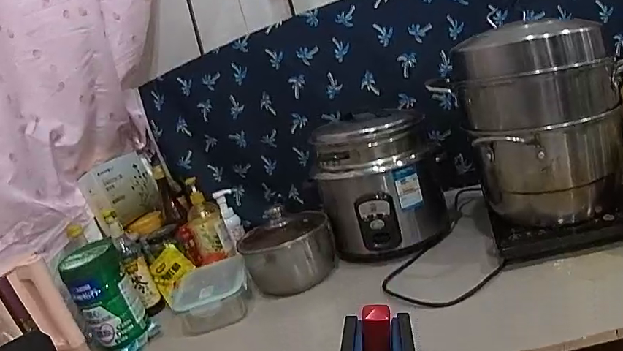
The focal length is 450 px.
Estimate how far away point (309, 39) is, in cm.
99.7
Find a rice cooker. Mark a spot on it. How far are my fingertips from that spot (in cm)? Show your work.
Where the fingertips would meet: pixel (382, 344), depth: about 12.9 cm
Rice cooker: pixel (377, 178), depth: about 80.7 cm
Forward = object depth - fingertip depth = 80.7 - 12.9 = 67.8 cm
Right of the fingertips: about -0.3 cm
Down from the fingertips: about -10.8 cm
Total distance = sqrt(forward^2 + right^2 + down^2) = sqrt(67.8^2 + (-0.3)^2 + (-10.8)^2) = 68.7 cm
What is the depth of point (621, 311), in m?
0.53
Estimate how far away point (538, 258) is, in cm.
72.6
